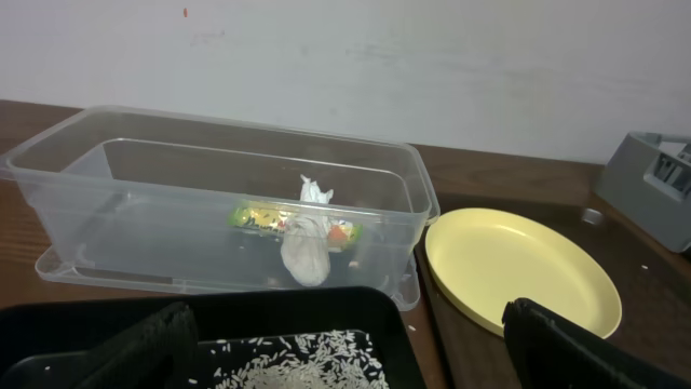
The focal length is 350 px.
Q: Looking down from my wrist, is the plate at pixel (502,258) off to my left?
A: nope
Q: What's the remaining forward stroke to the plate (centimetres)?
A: ~24 centimeters
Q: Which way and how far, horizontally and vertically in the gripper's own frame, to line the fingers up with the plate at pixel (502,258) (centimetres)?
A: right: 17 centimeters, down: 16 centimeters
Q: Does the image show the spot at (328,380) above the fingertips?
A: nope
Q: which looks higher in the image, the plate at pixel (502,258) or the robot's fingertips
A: the plate at pixel (502,258)
